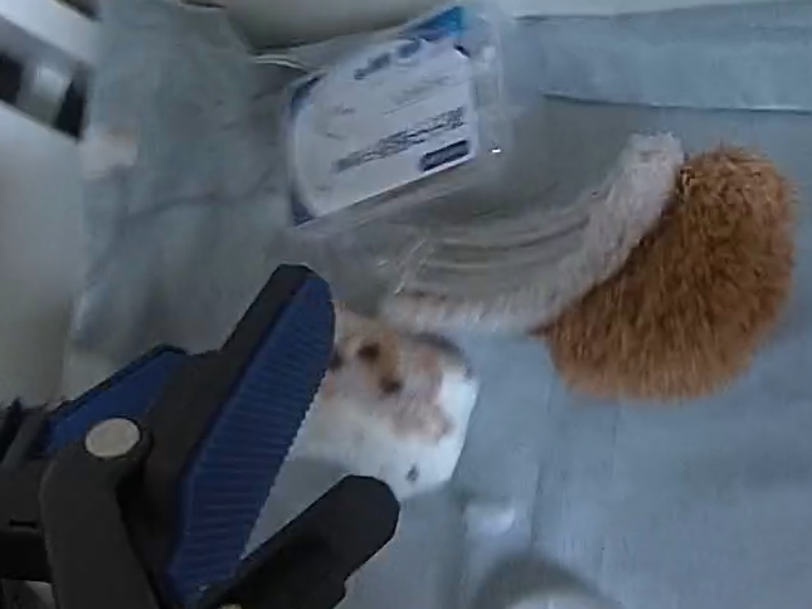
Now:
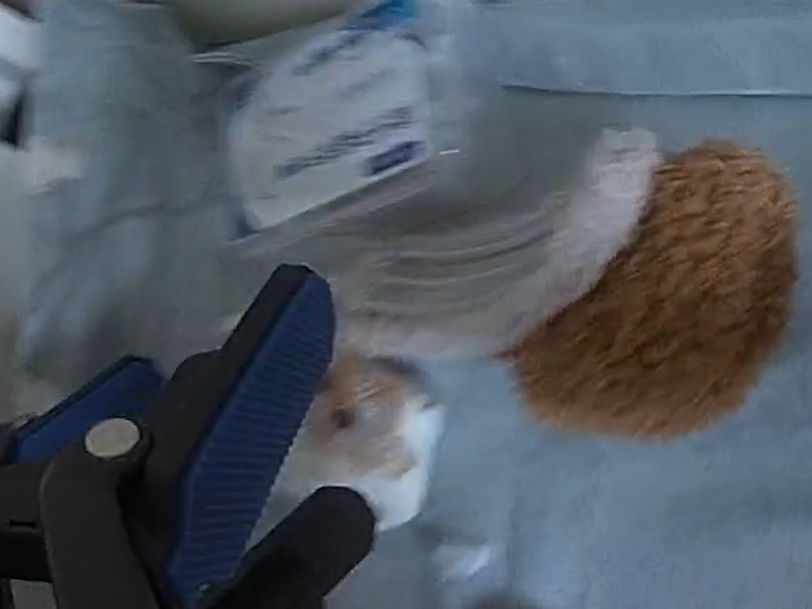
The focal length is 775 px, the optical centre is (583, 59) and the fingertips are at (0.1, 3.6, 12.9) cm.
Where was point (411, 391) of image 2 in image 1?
[450, 364]
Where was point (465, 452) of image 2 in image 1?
[497, 420]
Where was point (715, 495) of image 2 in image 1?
[721, 459]
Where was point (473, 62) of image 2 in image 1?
[516, 72]
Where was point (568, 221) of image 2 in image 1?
[602, 211]
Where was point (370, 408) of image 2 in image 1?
[415, 377]
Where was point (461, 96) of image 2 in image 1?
[506, 102]
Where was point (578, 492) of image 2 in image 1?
[599, 456]
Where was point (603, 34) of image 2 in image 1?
[634, 52]
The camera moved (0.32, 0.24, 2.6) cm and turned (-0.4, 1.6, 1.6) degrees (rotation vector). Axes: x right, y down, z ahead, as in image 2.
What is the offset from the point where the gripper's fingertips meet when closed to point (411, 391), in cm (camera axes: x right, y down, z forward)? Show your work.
Same point in image 1: (450, 364)
Lens distortion: too large to triangulate
Depth ≈ 20.1 cm
Right of the camera ≈ -4.9 cm
Down from the camera ≈ 9.4 cm
From the fingertips = (right, down, depth) − fingertips = (-4.9, 9.4, 20.1) − (0.1, 3.6, 12.9) = (-5.0, 5.8, 7.2) cm
Between the fingers? no
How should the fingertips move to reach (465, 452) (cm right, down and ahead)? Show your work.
Same point in image 1: (497, 420)
Lens distortion: too large to triangulate
Depth ≈ 19.4 cm
Right of the camera ≈ -3.3 cm
Down from the camera ≈ 11.0 cm
From the fingertips = (right, down, depth) − fingertips = (-3.3, 11.0, 19.4) − (0.1, 3.6, 12.9) = (-3.4, 7.4, 6.5) cm
Between the fingers? no
